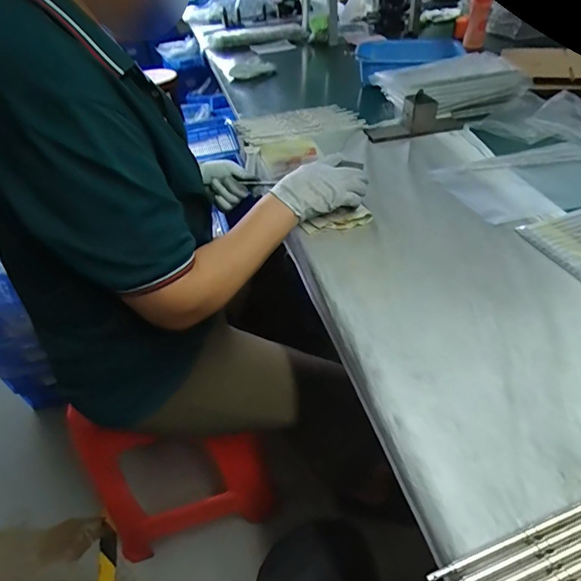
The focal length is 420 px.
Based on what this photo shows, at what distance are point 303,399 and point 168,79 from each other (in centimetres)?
220.6

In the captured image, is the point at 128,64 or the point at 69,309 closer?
the point at 128,64

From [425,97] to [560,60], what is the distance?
1.933 ft

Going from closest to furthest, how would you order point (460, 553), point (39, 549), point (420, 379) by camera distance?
point (460, 553)
point (420, 379)
point (39, 549)

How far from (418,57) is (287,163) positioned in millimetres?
714

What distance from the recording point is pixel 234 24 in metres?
1.67

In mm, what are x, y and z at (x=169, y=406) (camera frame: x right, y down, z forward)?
(-190, 182, 665)

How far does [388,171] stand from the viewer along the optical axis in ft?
2.59

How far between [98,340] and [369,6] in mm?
1812

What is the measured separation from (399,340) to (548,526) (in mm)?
213

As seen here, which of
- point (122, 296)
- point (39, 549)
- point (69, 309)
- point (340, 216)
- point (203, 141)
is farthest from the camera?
point (203, 141)

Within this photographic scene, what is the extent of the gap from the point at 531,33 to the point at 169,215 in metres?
1.48

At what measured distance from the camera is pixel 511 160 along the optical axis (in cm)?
80.7

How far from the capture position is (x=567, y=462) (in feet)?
1.22

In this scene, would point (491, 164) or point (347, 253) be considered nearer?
point (347, 253)

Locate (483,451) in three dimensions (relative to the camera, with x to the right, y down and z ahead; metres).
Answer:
(0.174, 0.145, 0.384)

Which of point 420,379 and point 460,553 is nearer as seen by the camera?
point 460,553

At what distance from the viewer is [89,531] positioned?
1109 mm

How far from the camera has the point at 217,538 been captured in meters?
1.01

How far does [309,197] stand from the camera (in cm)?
62.7

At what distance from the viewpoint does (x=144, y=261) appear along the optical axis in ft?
1.60

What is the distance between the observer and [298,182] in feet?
2.09

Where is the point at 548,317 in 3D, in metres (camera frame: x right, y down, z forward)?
(0.305, 0.032, 0.502)
